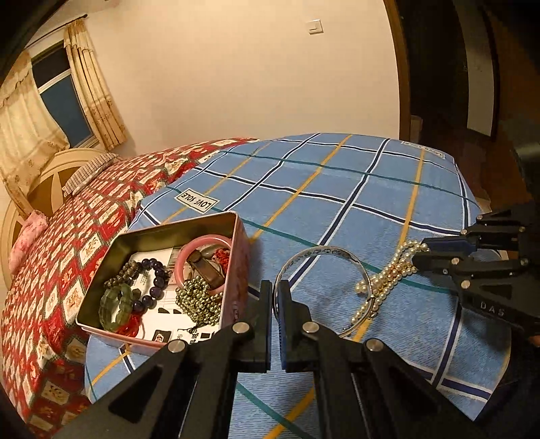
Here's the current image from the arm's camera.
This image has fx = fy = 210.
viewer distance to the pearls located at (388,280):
16cm
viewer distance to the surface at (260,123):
141cm
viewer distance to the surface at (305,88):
106cm
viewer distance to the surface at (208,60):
114cm
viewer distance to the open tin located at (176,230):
24cm
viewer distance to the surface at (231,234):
24cm
